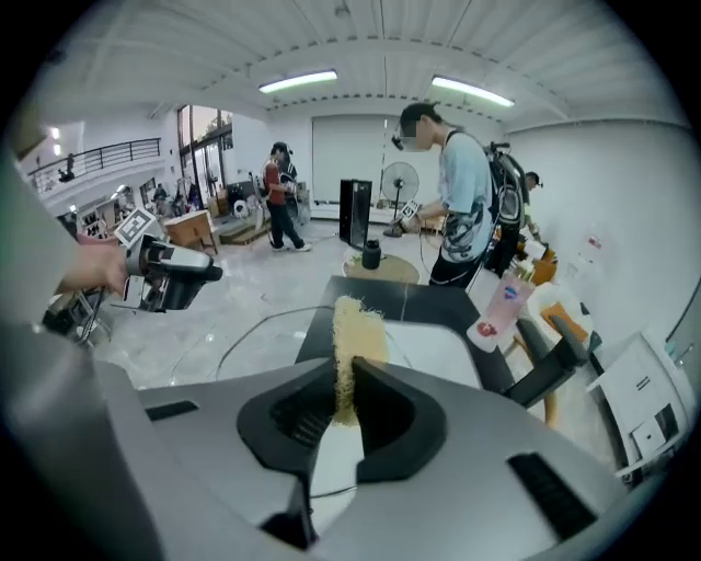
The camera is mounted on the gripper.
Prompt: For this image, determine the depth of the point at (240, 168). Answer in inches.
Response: About 148.6 inches from the camera.

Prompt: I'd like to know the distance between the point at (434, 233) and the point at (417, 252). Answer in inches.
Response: Close to 55.8 inches.

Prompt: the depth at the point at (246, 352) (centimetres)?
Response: It's 110.0 centimetres away.

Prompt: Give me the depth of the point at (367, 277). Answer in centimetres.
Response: Maybe 117.9 centimetres.

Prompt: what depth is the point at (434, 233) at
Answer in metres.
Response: Close to 3.691 metres.

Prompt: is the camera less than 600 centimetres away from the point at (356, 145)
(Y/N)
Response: Y

